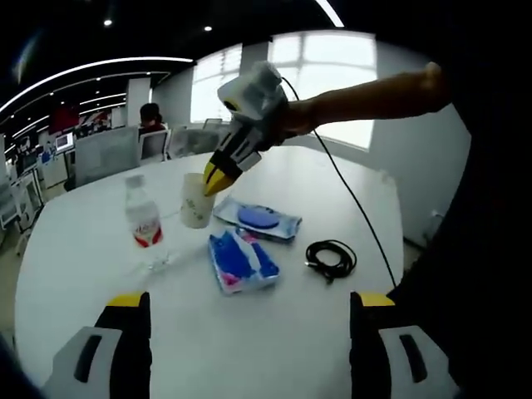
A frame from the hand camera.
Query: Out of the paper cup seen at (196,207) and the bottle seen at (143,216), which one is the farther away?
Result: paper cup
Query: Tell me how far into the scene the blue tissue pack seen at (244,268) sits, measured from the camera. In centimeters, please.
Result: 28
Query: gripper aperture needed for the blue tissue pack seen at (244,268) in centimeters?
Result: 10
